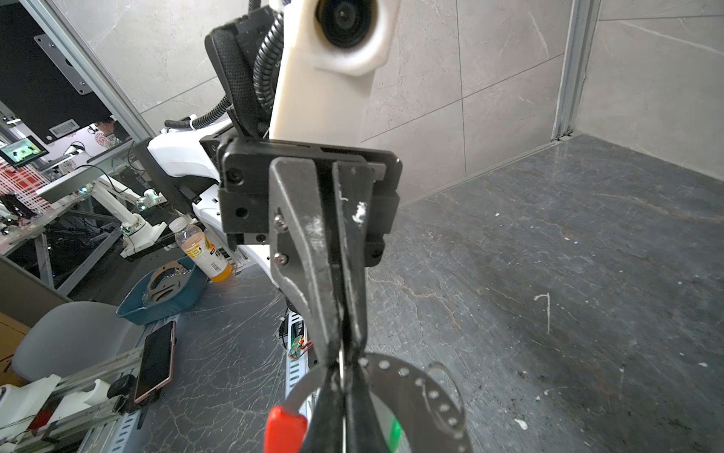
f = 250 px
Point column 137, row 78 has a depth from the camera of 0.53 meters.
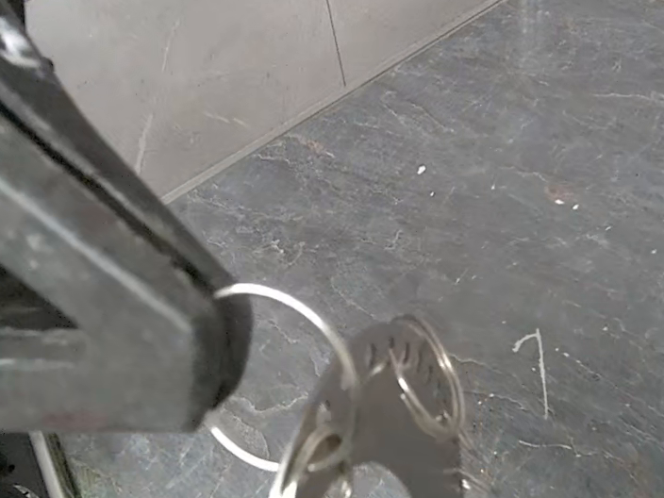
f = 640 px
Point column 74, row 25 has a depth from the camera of 0.62 meters.
